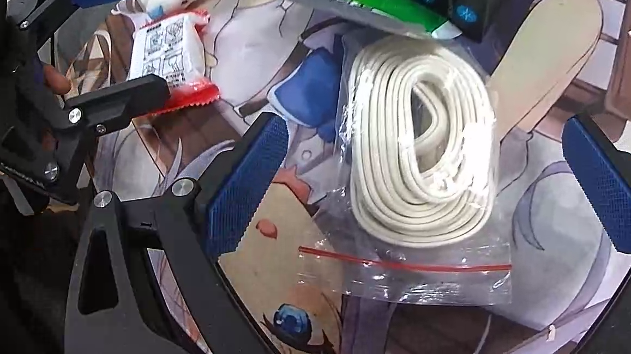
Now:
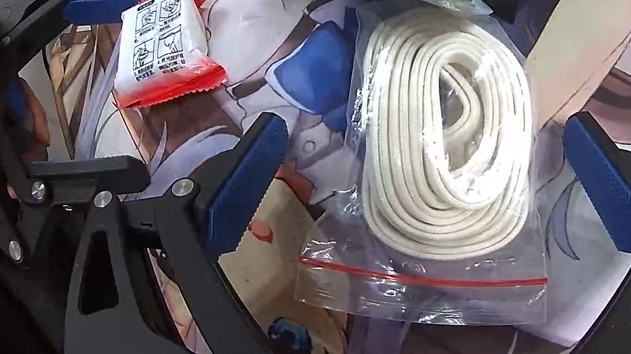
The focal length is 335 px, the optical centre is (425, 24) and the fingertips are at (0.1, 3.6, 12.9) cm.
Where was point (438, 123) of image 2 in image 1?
[410, 132]
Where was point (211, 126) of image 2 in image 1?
[221, 140]
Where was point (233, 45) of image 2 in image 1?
[238, 69]
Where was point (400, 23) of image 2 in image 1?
[377, 48]
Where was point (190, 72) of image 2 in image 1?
[189, 88]
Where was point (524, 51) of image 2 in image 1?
[489, 67]
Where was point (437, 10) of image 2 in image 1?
[406, 38]
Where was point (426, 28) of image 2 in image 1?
[399, 52]
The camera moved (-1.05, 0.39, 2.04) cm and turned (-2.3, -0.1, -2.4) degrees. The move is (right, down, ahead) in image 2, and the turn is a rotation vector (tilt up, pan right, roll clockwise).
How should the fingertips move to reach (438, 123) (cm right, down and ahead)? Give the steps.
In image 1: (410, 132)
Lens distortion: small
Without the rotation = (410, 132) rotated by (2.3, 0.1, 2.4) degrees = (407, 117)
Disparity in x = 407 - 438 = -31 px
Pixels from centre = 407 - 425 = -18 px
Depth = (focal length * move right - pixels from centre * move ahead) / disparity = (335 * (-1.05) - (-18) * 2.04) / (-31) = (-351.75 - (-36.72)) / (-31) = -315.03 / (-31) = 10.2 cm
Right of the camera = (x - centre x) * depth / focal length = (438 - 425) * 10.2 / 335 = 0.4 cm
Down from the camera = (y - centre y) * depth / focal length = (123 - 24) * 10.2 / 335 = 3.0 cm
From the fingertips = (right, down, depth) - fingertips = (0.4, 3.0, 10.2) - (0.1, 3.6, 12.9) = (0.3, -0.6, -2.7) cm
Between the fingers? maybe
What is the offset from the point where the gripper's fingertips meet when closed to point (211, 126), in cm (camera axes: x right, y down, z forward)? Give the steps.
In image 1: (221, 140)
Lens distortion: too large to triangulate
Depth: about 11.4 cm
Right of the camera: about -8.9 cm
Down from the camera: about 4.3 cm
From the fingertips = (right, down, depth) - fingertips = (-8.9, 4.3, 11.4) - (0.1, 3.6, 12.9) = (-9.0, 0.7, -1.5) cm
Between the fingers? no
